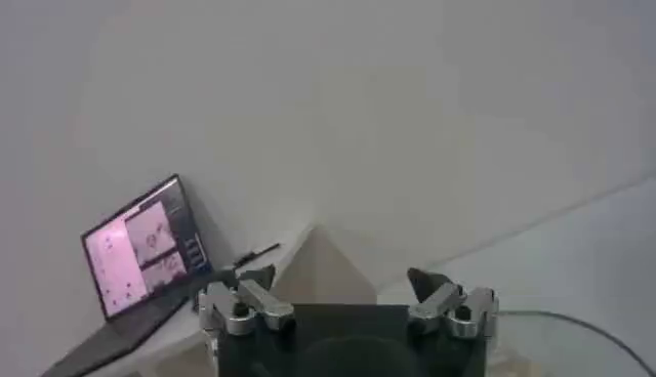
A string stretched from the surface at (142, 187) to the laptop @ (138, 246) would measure 14.1 centimeters.
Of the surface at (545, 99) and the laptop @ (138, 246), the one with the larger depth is the laptop @ (138, 246).
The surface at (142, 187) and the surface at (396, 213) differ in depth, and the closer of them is the surface at (396, 213).
